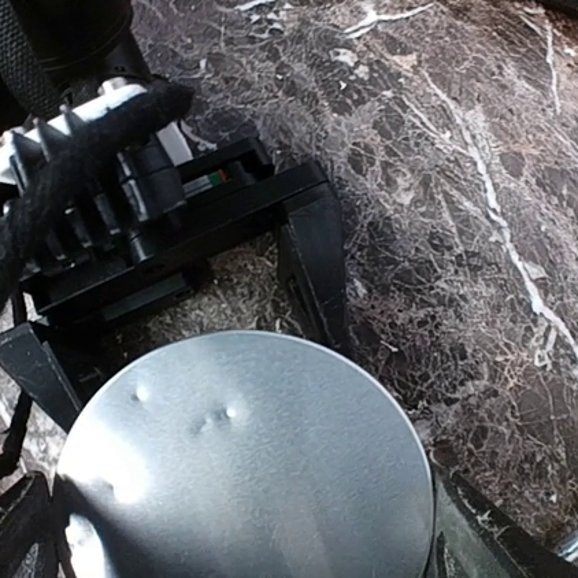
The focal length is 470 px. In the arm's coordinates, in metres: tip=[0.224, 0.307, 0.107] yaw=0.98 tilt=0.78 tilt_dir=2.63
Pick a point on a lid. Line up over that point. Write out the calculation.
Lid: pixel (244, 470)
Where the gripper would land: (239, 503)
Gap right in the picture ≈ 0.002 m
Gap up in the picture ≈ 0.007 m
Picture right, in the arm's axes = (cos(yaw), sin(yaw)) = (cos(0.98), sin(0.98)) = (0.557, 0.830)
Picture up, in the arm's axes = (-sin(yaw), cos(yaw)) = (-0.830, 0.557)
Move = gap right × picture right + gap up × picture up = 0.002 × (0.557, 0.830) + 0.007 × (-0.830, 0.557) = (-0.005, 0.006) m
Target = tip + move = (0.224, 0.307) + (-0.005, 0.006) = (0.219, 0.313) m
Length of the move = √((-0.005)² + 0.006²) = 0.008 m
Lined up to begin with (within 0.02 m)? 0.008 < 0.02, so yes
